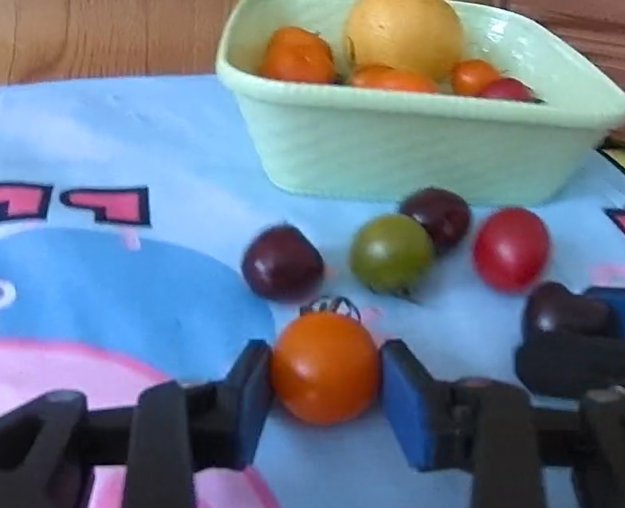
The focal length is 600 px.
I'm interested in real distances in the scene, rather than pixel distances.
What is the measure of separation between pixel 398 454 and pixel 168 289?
0.09m

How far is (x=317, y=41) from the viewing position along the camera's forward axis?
0.973ft

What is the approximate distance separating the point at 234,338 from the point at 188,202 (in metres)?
0.07

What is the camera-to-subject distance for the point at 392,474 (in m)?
0.14

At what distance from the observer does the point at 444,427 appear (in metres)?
0.10

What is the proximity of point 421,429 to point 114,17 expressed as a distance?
32.9cm

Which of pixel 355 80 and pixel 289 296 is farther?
pixel 355 80

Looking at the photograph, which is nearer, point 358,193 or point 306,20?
point 358,193

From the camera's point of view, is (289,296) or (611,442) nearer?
(611,442)

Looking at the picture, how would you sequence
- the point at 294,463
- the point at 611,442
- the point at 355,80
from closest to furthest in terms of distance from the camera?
the point at 611,442 → the point at 294,463 → the point at 355,80

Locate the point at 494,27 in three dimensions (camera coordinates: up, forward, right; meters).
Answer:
(0.134, 0.325, 0.108)

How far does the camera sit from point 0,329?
0.17 metres

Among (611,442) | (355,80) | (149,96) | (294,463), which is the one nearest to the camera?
(611,442)

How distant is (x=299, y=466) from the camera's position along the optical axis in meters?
0.14

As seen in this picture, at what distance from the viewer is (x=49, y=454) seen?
7.4 cm

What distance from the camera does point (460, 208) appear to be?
0.669 feet

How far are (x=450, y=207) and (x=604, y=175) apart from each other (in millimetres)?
119

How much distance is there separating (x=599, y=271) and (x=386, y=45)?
5.90 inches

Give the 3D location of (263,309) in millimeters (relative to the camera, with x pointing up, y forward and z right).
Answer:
(-17, 186, -15)

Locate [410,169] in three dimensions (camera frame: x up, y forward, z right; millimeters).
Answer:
(32, 221, 37)

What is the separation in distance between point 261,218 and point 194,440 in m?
0.13

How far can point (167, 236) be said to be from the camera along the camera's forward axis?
8.25 inches

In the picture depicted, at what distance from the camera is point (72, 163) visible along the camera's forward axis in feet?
0.80
